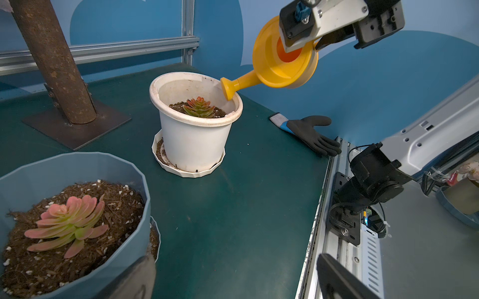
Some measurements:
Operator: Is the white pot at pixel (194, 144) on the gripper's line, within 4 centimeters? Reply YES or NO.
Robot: NO
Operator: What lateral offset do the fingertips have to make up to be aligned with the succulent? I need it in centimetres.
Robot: Should be 7.0 centimeters to the left.
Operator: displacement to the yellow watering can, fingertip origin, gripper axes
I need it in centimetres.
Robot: That's 7.2 centimeters to the right, 9.7 centimeters up and 23.5 centimeters forward.
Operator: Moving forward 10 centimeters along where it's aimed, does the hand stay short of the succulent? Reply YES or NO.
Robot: YES
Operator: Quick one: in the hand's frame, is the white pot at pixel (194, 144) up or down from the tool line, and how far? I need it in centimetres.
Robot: For the arm to point straight at the white pot at pixel (194, 144), its up/down shift in the tool frame is 2.0 centimeters down.
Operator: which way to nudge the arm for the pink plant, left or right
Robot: Easy: left.
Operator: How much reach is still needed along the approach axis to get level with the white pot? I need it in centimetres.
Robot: Still 21.8 centimeters.
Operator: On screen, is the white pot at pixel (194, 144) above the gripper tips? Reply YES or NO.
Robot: YES.
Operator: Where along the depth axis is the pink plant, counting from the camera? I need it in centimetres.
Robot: Roughly 16.4 centimeters from the viewpoint.
